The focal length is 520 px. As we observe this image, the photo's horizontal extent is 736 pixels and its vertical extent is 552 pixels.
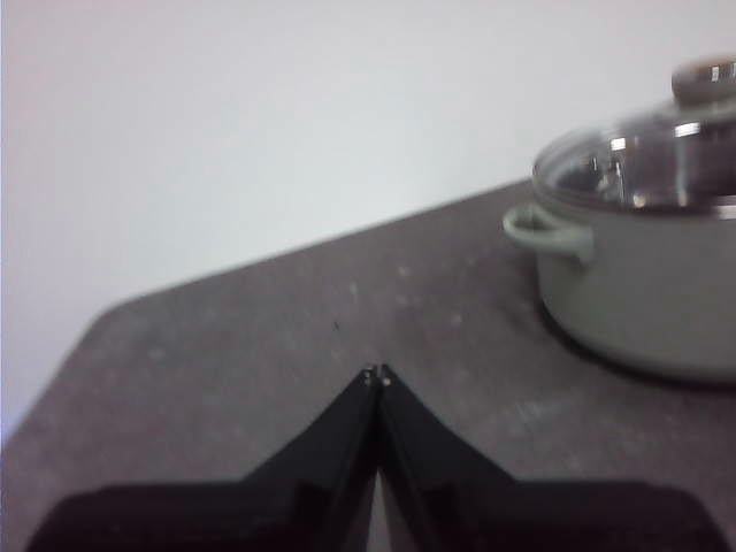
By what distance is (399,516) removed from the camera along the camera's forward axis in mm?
94

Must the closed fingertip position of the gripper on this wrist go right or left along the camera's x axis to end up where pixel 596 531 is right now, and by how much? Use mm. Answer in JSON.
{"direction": "right", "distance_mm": 22}

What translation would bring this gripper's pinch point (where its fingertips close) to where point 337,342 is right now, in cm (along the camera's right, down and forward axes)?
(-3.9, 4.0, 39.7)

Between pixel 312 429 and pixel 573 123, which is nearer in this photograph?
pixel 312 429

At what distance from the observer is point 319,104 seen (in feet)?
2.446

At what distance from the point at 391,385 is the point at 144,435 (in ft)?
1.415

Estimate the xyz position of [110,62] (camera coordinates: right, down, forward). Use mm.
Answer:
(-341, -276, 675)

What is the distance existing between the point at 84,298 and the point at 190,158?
272mm

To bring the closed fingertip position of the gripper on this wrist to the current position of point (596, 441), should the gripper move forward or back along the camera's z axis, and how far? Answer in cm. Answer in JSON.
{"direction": "forward", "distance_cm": 20.7}

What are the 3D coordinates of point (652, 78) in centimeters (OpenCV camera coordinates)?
(42.5, -30.5, 80.8)

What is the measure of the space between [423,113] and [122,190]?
44.6 centimetres

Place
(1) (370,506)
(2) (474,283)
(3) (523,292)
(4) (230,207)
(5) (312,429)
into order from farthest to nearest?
(4) (230,207)
(2) (474,283)
(3) (523,292)
(1) (370,506)
(5) (312,429)

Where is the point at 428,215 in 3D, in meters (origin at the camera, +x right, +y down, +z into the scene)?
(0.078, -0.091, 0.779)

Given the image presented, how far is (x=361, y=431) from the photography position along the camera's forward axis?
0.101 metres

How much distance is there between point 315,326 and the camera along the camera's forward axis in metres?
0.571

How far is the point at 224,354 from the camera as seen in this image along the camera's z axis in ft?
1.861

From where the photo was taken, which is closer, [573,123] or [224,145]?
[224,145]

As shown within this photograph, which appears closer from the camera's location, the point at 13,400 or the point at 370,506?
the point at 370,506

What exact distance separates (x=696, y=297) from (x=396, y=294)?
0.326 metres

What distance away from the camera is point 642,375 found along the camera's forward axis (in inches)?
14.96

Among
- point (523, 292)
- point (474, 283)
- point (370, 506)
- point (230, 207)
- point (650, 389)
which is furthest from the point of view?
point (230, 207)

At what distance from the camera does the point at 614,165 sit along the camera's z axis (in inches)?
17.56

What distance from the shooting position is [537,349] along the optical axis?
43.7cm

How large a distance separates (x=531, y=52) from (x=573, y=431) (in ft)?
1.979

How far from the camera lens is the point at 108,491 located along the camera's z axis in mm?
57

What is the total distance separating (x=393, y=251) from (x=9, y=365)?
2.026 ft

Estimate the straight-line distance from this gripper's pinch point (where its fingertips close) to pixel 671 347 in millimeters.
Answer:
276
